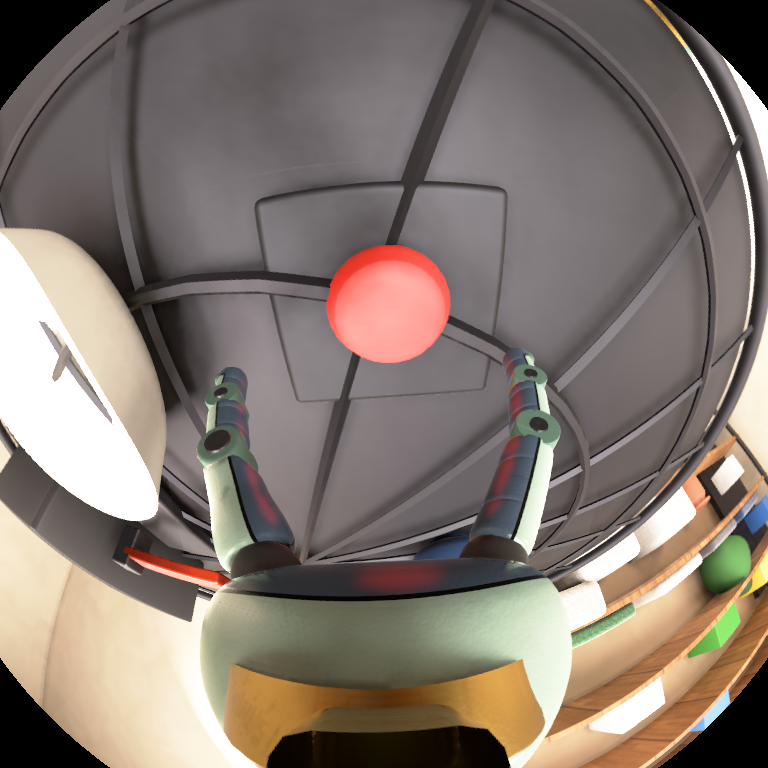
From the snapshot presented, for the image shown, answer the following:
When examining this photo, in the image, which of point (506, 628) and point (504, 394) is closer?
point (506, 628)

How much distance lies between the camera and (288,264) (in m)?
0.100

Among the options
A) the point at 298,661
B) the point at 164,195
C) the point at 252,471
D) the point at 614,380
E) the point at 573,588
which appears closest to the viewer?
the point at 298,661

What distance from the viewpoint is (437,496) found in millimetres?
224

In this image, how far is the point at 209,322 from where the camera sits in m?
0.125

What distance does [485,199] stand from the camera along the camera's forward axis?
87 millimetres

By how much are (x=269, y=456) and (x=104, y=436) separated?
0.146 meters

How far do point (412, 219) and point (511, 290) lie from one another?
0.062 m

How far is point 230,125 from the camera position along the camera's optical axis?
0.233ft

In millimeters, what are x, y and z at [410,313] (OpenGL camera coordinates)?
(9, 25, -99)

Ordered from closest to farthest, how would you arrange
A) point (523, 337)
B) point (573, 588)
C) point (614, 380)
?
point (523, 337) < point (614, 380) < point (573, 588)

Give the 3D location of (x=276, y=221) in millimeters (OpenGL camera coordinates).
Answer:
(-40, 61, -89)

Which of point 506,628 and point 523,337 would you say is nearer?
point 506,628

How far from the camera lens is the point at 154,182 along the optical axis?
7.8cm

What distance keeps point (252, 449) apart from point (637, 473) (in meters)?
0.444

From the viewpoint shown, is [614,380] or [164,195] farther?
[614,380]

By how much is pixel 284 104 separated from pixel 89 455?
267 mm

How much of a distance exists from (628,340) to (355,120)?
203mm

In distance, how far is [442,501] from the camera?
0.230 metres

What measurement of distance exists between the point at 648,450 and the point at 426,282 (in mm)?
350

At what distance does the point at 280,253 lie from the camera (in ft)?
0.318

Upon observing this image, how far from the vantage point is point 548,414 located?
2.40 inches

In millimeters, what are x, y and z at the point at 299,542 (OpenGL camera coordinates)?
(-95, -178, -276)
